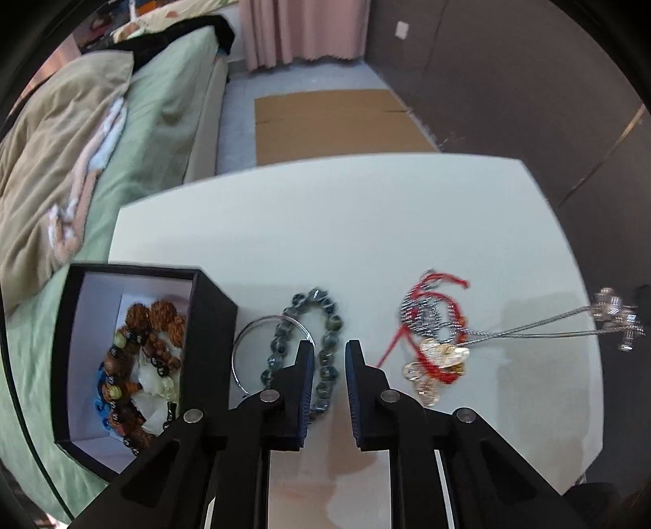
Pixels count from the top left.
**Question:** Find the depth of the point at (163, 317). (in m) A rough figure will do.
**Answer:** 0.12 metres

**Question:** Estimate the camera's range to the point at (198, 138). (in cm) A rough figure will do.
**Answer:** 47 centimetres

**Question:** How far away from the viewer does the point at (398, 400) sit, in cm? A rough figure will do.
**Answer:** 8 centimetres

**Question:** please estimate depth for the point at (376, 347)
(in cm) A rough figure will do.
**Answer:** 14 centimetres

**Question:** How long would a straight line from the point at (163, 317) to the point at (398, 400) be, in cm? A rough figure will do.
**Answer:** 13 centimetres

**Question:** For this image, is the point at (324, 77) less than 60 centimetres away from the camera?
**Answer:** nope

